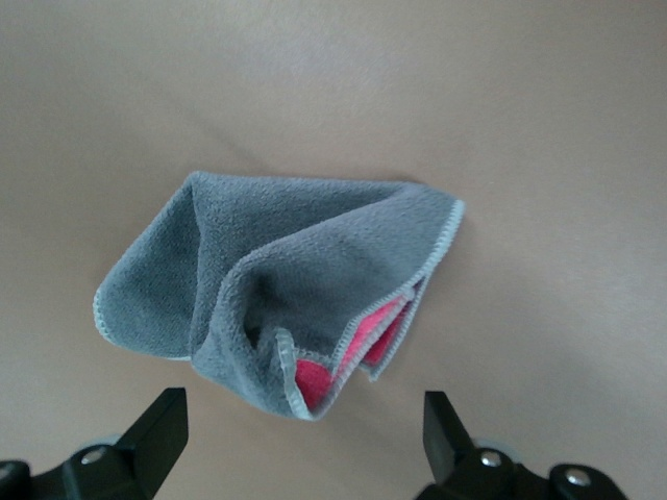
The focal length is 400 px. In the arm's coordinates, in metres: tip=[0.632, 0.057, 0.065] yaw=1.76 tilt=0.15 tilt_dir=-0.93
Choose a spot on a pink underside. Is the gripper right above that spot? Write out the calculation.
Pink underside: pixel (314, 377)
Going straight down, the gripper lands at: (324, 355)
Error right in the picture ≈ -0.005 m
Error up in the picture ≈ -0.009 m
Picture right, in the arm's axes = (cos(yaw), sin(yaw)) = (cos(1.76), sin(1.76)) = (-0.188, 0.982)
Picture up, in the arm's axes = (-sin(yaw), cos(yaw)) = (-0.982, -0.188)
Move = error right · picture right + error up · picture up = -0.005 · (-0.188, 0.982) + (-0.009) · (-0.982, -0.188) = (0.010, -0.003) m
Goal = tip + move = (0.632, 0.057) + (0.010, -0.003) = (0.642, 0.054) m
Distance to move = √(0.010² + (-0.003)²) = 0.010 m
Lined up (within 0.02 m)? 0.010 < 0.02, so yes
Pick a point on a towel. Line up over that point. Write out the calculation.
Towel: pixel (281, 283)
Going straight down, the gripper lands at: (324, 355)
Error right in the picture ≈ -0.014 m
Error up in the picture ≈ 0.044 m
Picture right, in the arm's axes = (cos(yaw), sin(yaw)) = (cos(1.76), sin(1.76)) = (-0.188, 0.982)
Picture up, in the arm's axes = (-sin(yaw), cos(yaw)) = (-0.982, -0.188)
Move = error right · picture right + error up · picture up = -0.014 · (-0.188, 0.982) + 0.044 · (-0.982, -0.188) = (-0.041, -0.022) m
Goal = tip + move = (0.632, 0.057) + (-0.041, -0.022) = (0.591, 0.035) m
Distance to move = √((-0.041)² + (-0.022)²) = 0.047 m
Already lined up (within 0.02 m)? 0.047 ≥ 0.02, so no
